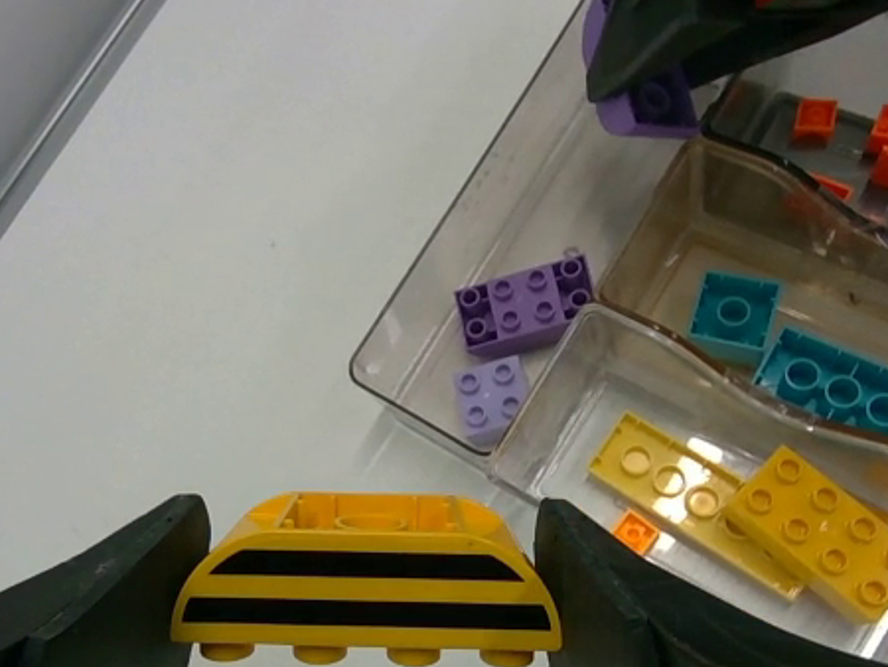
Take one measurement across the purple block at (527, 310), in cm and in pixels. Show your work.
Actual span ≈ 3.5 cm
Edge pixels: (517, 274), (538, 346)
Apparent span = √((538 - 517)² + (346 - 274)²) = 75 px
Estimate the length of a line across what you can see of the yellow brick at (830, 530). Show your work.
Actual span ≈ 3.5 cm
Edge pixels: (797, 574), (855, 499)
Apparent span = √((855 - 797)² + (574 - 499)²) = 95 px
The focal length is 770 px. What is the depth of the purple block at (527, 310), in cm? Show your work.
Depth = focal length · actual span / apparent span = 770 · 3.5 / 75 = 35.9 cm
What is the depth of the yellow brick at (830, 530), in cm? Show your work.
Depth = focal length · actual span / apparent span = 770 · 3.5 / 95 = 28.4 cm
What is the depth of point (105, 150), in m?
0.486
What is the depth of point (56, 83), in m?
0.534
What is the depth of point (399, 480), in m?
0.372
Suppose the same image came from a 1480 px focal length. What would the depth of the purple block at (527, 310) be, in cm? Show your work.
Depth = focal length · actual span / apparent span = 1480 · 3.5 / 75 = 69.1 cm
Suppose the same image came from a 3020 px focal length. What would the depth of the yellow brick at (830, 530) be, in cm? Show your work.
Depth = focal length · actual span / apparent span = 3020 · 3.5 / 95 = 111.3 cm
